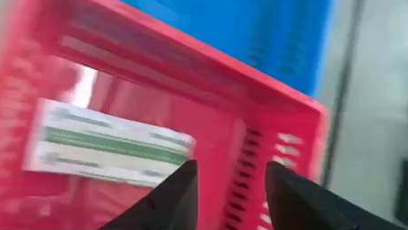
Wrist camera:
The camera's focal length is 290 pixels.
[INFO] the point at <36, 48> camera range: 0.11m
[INFO] the point at <115, 27> range from camera: 0.11m
[INFO] the point at <372, 166> camera depth: 1.93m
[INFO] the point at <344, 23> distance to camera: 1.73m
[INFO] measured depth of the point at <385, 171>: 2.02m
